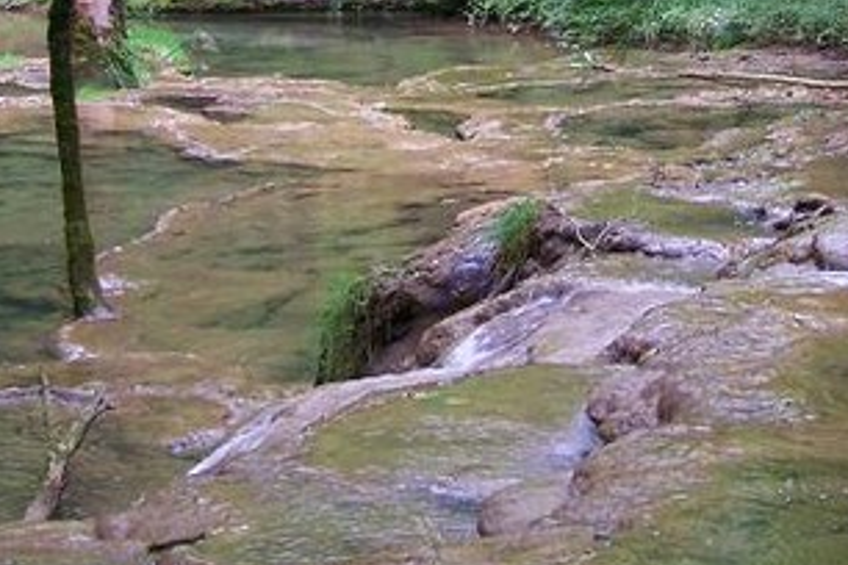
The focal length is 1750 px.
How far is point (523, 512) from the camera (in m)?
6.979
